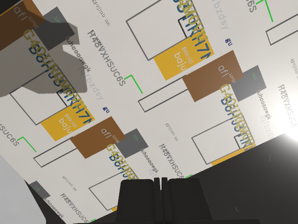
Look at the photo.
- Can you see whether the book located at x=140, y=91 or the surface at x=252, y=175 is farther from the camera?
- the surface at x=252, y=175
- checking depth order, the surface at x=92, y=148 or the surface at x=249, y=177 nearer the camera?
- the surface at x=92, y=148
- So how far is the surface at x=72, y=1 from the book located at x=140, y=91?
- 66 millimeters
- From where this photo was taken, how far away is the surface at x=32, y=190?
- 201 millimeters
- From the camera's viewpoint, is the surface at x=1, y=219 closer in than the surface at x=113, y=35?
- no
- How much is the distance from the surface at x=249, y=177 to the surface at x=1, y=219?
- 225 millimeters
